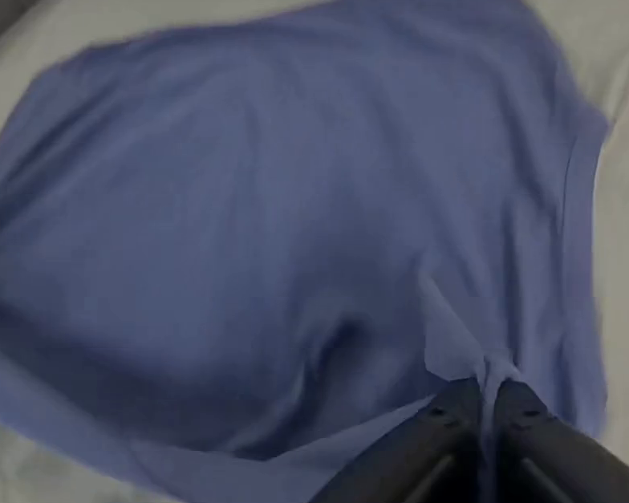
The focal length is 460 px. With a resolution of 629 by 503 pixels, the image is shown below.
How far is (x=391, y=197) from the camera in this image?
27.8 cm

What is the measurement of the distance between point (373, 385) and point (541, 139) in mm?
190

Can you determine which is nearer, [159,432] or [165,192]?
[159,432]

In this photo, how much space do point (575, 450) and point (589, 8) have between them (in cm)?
45.0

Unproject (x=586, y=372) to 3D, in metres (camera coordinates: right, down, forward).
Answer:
(0.128, 0.064, 0.191)

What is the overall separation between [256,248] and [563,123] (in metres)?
0.22

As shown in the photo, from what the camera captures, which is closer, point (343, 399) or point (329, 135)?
point (343, 399)

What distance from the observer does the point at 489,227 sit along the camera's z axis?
25.0cm

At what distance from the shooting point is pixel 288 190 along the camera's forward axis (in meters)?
0.31

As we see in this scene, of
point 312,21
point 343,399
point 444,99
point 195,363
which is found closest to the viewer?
point 343,399

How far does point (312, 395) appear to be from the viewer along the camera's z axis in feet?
0.75

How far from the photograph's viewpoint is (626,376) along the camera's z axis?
185 millimetres

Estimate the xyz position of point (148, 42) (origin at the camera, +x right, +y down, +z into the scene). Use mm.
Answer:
(-220, -238, 513)

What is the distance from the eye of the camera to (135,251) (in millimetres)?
327

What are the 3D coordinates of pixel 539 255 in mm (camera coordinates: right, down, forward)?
(122, 4, 229)

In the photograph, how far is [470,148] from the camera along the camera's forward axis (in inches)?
11.15

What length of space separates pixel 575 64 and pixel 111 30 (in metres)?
0.61

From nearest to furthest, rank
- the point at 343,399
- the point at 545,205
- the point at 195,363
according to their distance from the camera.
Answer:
the point at 343,399 < the point at 545,205 < the point at 195,363

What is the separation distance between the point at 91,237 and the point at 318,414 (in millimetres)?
236

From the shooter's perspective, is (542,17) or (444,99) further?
(542,17)

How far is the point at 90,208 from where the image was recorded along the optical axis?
368 mm

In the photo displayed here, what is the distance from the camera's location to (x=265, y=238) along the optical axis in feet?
0.97

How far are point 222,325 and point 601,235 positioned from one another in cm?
22.9
